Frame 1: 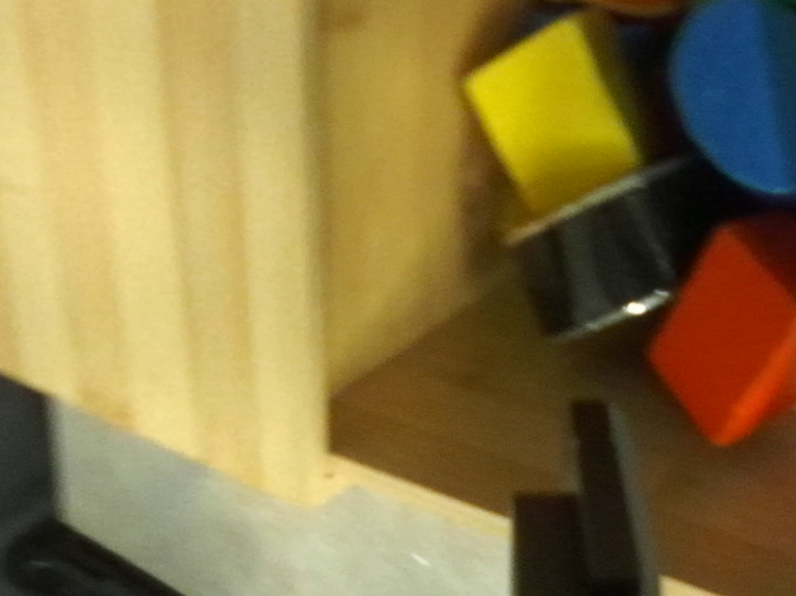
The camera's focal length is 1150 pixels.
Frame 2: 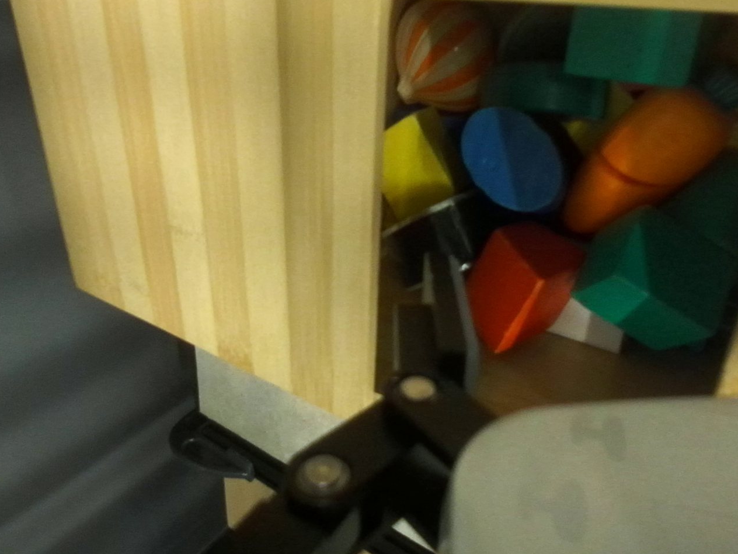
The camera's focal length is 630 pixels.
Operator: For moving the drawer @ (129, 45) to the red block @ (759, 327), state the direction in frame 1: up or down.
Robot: down
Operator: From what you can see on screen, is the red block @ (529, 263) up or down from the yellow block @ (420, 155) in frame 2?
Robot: down
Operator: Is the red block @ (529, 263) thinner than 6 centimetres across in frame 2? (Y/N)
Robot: Y.
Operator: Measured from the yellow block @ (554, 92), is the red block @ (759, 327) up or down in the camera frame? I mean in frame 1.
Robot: down
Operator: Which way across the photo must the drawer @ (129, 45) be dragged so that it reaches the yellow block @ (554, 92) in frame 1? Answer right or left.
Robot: right
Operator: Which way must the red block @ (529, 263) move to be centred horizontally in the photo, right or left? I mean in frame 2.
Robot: left
